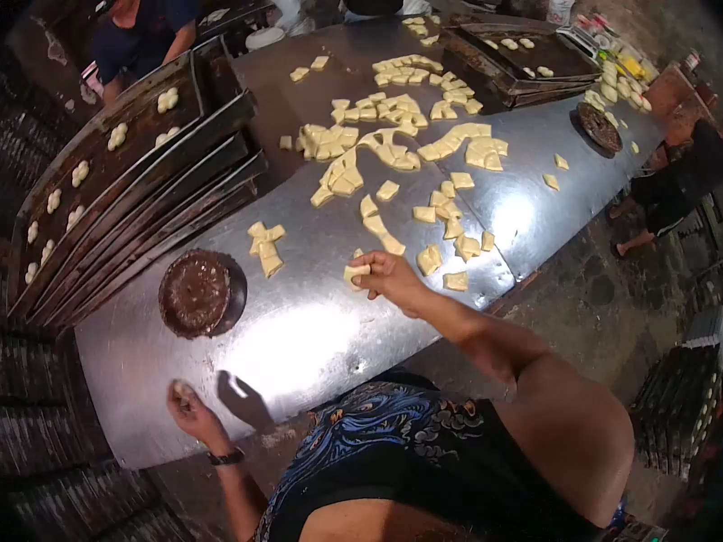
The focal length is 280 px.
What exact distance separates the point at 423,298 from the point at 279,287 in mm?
302

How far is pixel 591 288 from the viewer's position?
128.4 cm

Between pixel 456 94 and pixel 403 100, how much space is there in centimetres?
17.1

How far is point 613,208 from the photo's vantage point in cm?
137.3

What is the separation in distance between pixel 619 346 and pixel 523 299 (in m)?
0.957

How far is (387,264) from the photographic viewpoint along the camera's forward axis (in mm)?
421

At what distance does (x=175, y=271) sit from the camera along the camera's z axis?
494 mm

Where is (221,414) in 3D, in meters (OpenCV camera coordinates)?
(-0.292, 0.299, 0.471)

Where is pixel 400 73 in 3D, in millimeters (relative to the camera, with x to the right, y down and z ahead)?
(117, -604, 692)

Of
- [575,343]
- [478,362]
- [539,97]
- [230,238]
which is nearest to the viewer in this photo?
[478,362]

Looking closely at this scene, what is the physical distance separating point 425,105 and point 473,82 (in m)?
0.247

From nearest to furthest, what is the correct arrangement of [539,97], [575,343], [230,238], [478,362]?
[478,362] < [230,238] < [539,97] < [575,343]

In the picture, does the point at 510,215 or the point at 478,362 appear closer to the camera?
the point at 478,362

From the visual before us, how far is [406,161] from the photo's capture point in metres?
0.615

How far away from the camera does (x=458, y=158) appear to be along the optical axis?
621 mm

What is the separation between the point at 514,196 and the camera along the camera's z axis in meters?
0.599

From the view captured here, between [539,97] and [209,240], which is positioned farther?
[539,97]

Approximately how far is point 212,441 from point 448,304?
414 millimetres

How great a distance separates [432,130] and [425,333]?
506 millimetres

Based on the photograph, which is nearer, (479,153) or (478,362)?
(478,362)

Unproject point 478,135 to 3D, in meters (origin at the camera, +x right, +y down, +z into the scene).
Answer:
(0.313, -0.361, 0.635)

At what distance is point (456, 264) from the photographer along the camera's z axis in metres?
0.550

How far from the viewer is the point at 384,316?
53.5 cm
